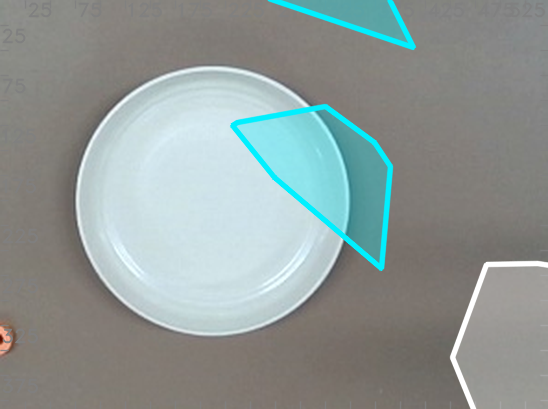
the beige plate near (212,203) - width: 7.9 in
